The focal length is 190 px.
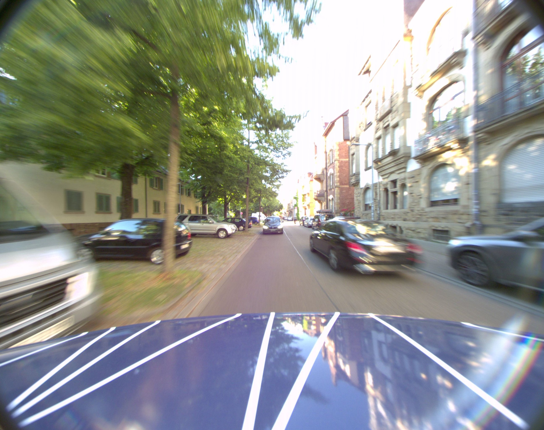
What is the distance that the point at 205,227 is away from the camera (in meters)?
12.9

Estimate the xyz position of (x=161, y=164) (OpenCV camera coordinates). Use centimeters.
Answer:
(-268, -125, 457)

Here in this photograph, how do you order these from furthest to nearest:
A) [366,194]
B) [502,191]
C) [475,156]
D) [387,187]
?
[366,194] → [387,187] → [475,156] → [502,191]

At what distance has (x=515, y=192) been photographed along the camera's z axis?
6.58m

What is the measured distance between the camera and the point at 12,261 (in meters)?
1.84

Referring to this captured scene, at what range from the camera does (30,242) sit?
87.1 inches

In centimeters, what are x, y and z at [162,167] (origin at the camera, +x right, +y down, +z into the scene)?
(-303, -135, 522)

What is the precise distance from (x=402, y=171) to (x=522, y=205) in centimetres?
605

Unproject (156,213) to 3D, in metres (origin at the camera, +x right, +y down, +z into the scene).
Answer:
(-13.17, -0.38, 21.55)

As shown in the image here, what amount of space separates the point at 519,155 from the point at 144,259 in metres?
12.8

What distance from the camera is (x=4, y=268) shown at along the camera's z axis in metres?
1.71

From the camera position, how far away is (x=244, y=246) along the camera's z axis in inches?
418

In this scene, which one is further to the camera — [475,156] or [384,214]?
[384,214]

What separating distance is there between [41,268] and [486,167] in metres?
12.0

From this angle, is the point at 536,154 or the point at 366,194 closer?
the point at 536,154

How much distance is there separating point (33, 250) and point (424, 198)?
13695mm

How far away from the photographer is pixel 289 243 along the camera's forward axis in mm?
12111

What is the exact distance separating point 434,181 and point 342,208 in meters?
15.2

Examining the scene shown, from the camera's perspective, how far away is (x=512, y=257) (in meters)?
3.34

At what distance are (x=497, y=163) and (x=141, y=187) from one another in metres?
24.7

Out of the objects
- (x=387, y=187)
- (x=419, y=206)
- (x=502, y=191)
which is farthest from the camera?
(x=387, y=187)

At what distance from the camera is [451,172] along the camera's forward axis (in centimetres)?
896

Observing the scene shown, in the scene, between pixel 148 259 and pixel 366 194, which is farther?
pixel 366 194
